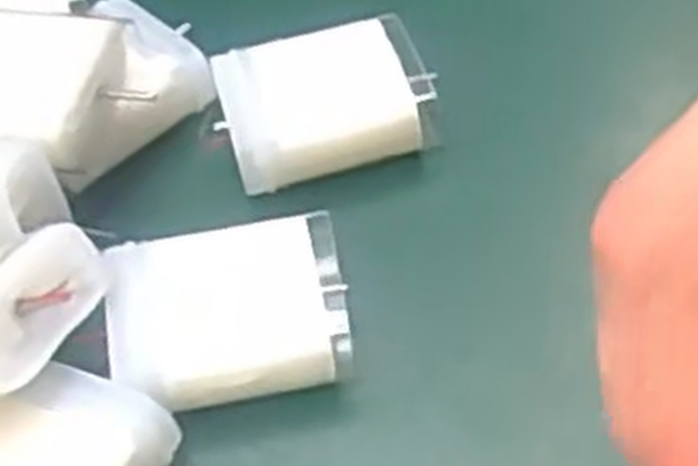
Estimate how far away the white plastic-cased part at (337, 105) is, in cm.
32.2
